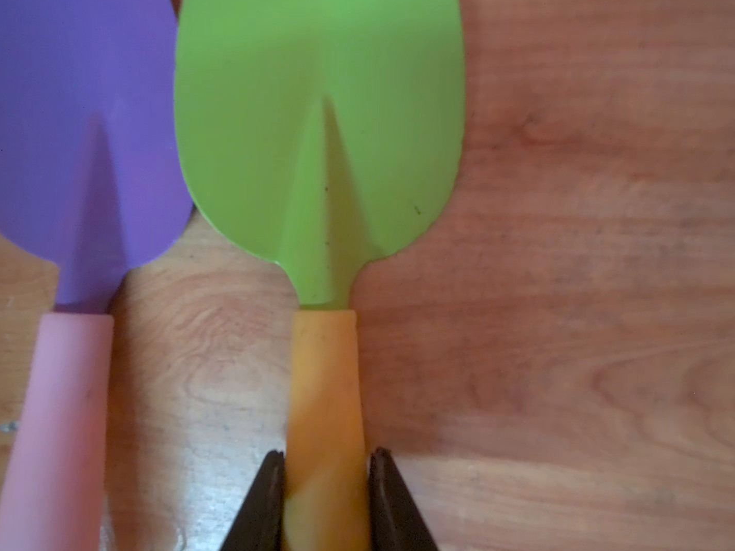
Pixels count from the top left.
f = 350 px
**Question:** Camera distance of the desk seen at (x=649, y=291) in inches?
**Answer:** 3.9

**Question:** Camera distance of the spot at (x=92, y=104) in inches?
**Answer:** 3.5

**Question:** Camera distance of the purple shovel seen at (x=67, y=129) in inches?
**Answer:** 3.5

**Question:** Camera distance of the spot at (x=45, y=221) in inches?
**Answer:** 3.6

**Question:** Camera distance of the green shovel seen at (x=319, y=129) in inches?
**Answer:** 3.6

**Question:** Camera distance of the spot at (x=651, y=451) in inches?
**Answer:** 4.1

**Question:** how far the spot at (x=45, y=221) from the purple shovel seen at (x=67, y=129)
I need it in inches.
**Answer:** 1.0

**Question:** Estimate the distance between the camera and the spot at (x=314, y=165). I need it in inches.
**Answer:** 3.6

